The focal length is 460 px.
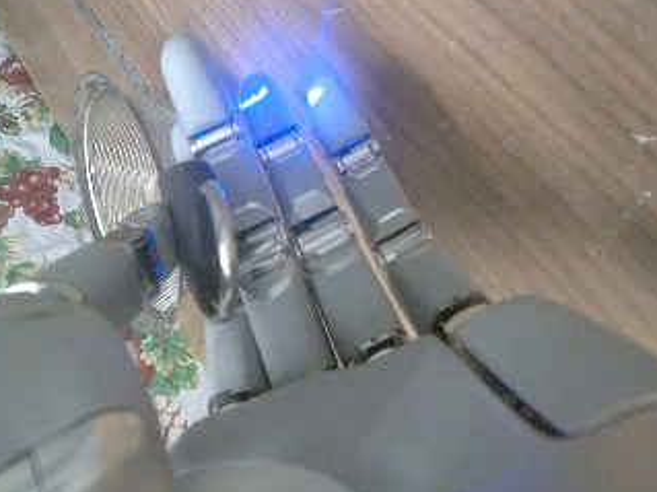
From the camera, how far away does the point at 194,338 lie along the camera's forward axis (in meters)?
0.508

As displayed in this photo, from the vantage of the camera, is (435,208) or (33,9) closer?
(435,208)

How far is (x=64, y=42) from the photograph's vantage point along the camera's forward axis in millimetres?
480

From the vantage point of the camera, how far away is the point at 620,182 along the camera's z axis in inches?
5.82

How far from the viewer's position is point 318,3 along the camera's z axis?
0.207m

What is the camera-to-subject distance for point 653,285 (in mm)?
151

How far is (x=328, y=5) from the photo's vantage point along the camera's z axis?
0.204 m

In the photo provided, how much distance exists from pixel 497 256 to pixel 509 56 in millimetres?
69

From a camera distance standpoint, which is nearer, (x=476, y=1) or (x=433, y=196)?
(x=476, y=1)

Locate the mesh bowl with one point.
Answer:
[122, 155]

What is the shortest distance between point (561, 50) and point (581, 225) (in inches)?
2.05

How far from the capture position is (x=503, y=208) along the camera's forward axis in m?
0.179

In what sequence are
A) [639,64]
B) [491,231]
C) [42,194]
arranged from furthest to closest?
[42,194]
[491,231]
[639,64]

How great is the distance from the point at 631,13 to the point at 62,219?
0.611m

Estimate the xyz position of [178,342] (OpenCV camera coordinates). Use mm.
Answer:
(-183, 107, 538)

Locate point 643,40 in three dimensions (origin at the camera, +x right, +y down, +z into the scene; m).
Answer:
(0.084, -0.051, 0.132)

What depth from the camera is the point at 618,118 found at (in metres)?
0.142

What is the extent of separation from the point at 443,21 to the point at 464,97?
2.6cm
